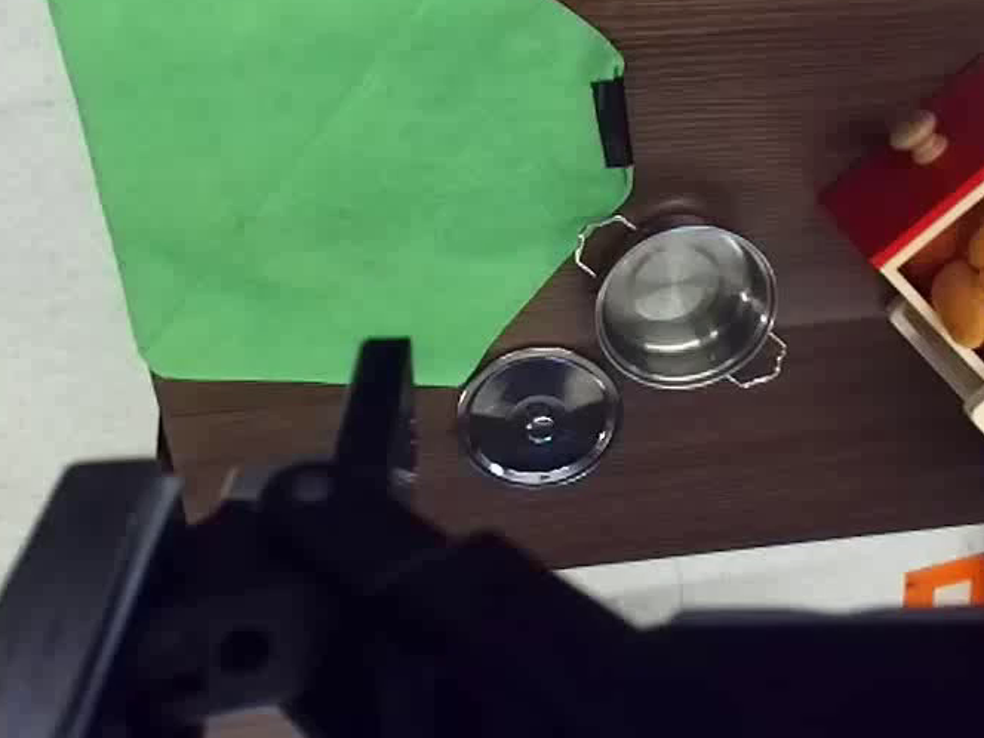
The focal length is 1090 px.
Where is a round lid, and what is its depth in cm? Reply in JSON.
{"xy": [538, 405], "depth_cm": 61.4}
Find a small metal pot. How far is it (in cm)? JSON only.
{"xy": [683, 294], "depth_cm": 58.9}
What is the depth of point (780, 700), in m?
0.077
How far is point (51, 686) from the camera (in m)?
0.085
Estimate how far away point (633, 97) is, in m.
0.543
